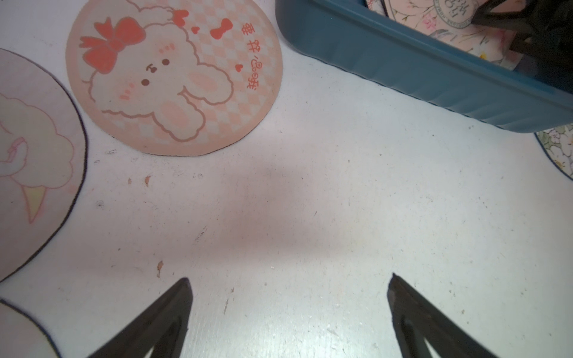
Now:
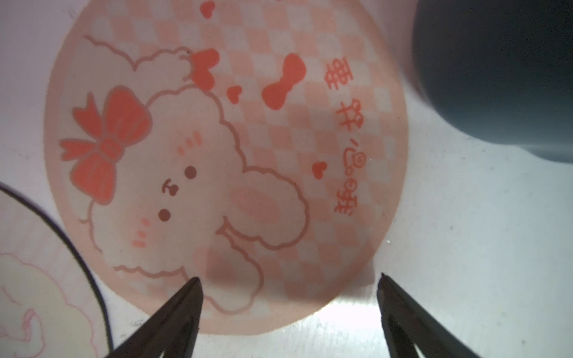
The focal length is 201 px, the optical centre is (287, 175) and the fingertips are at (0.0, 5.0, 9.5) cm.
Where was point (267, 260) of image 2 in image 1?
[208, 110]
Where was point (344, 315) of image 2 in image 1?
[254, 144]
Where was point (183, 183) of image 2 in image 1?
[160, 66]
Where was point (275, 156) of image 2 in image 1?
[215, 59]
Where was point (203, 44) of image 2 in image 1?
[180, 7]
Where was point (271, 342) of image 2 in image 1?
[208, 163]
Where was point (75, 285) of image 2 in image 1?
[67, 122]
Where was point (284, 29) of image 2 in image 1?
[222, 8]
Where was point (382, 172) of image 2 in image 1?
[270, 71]
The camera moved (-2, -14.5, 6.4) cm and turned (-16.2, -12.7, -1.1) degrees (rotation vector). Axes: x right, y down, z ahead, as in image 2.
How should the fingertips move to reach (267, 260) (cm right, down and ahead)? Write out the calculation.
Match in image 1: (208, 110)
Lens distortion: small
Corrected for the turn = (208, 110) rotated by (16.2, 12.7, 1.1) degrees = (251, 44)
Disparity in y = 44 - 260 = -216 px
Pixels from centre = 44 - 175 = -131 px
Depth = (focal length × move down - pixels from centre × move ahead) / disparity = (201 × (-14.5) - (-131) × 6.4) / (-216) = (-2914.5 - (-838.4)) / (-216) = -2076.1 / (-216) = 9.6 cm
Right of the camera ≈ -0.9 cm
Down from the camera ≈ 3.8 cm
From the fingertips = (right, down, depth) - fingertips = (-0.9, 3.8, 9.6) - (0.0, 5.0, 9.5) = (-0.9, -1.2, 0.1) cm
Is that point where the fingertips would close? maybe
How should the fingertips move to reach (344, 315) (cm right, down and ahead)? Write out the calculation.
Match in image 1: (254, 144)
Lens distortion: small
Corrected for the turn = (254, 144) rotated by (16.2, 12.7, 1.1) degrees = (299, 82)
Disparity in y = 82 - 315 = -233 px
Pixels from centre = 82 - 175 = -93 px
Depth = (focal length × move down - pixels from centre × move ahead) / disparity = (201 × (-14.5) - (-93) × 6.4) / (-233) = (-2914.5 - (-595.2)) / (-233) = -2319.3 / (-233) = 10.0 cm
Right of the camera ≈ 2.8 cm
Down from the camera ≈ 6.5 cm
From the fingertips = (right, down, depth) - fingertips = (2.8, 6.5, 10.0) - (0.0, 5.0, 9.5) = (2.8, 1.5, 0.5) cm
Is that point where the fingertips would close? maybe
